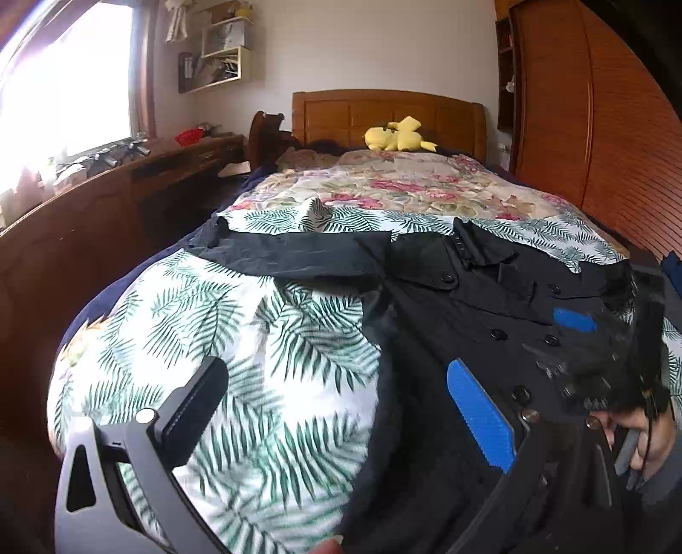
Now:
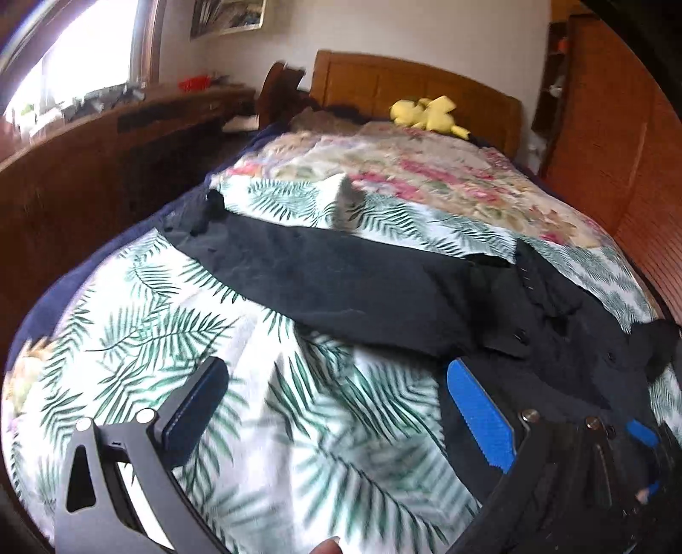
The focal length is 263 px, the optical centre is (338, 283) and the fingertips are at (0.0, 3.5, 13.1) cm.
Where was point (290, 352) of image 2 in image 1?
[271, 292]
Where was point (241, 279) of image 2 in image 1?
[243, 264]
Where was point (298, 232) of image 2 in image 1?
[280, 237]
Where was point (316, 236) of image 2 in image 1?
[292, 236]
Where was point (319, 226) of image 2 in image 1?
[294, 232]
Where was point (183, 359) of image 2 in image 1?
[208, 302]
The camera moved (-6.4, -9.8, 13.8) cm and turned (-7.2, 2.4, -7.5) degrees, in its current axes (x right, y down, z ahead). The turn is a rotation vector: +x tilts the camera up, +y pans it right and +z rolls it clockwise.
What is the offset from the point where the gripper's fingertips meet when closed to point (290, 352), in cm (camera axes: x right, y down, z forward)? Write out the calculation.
Same point in image 1: (271, 292)
Lens distortion: small
Without the rotation = (271, 292) rotated by (7.2, -2.4, 7.5) degrees = (260, 249)
Shift in y = 249 - 352 = -103 px
Pixels from centre = 249 - 283 = -34 px
Depth = (focal length * move down - pixels from centre * move ahead) / shift = (263 * (-9.8) - (-34) * 13.8) / (-103) = (-2577.4 - (-469.2)) / (-103) = -2108.2 / (-103) = 20.5 cm
Right of the camera: about -3.9 cm
Down from the camera: about 5.6 cm
Offset = (right, down, depth) - fingertips = (-3.9, 5.6, 20.5) - (0.0, 3.5, 13.1) = (-3.9, 2.1, 7.4) cm
Between the fingers? no
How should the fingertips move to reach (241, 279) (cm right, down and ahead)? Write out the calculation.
Same point in image 1: (243, 264)
Lens distortion: small
Without the rotation = (243, 264) rotated by (7.2, -2.4, 7.5) degrees = (234, 216)
Shift in y = 216 - 279 = -63 px
Pixels from centre = 216 - 283 = -67 px
Depth = (focal length * move down - pixels from centre * move ahead) / shift = (263 * (-9.8) - (-67) * 13.8) / (-63) = (-2577.4 - (-924.6)) / (-63) = -1652.8 / (-63) = 26.2 cm
Right of the camera: about -10.2 cm
Down from the camera: about -0.4 cm
Offset = (right, down, depth) - fingertips = (-10.2, -0.4, 26.2) - (0.0, 3.5, 13.1) = (-10.2, -3.9, 13.1) cm
Between the fingers? no
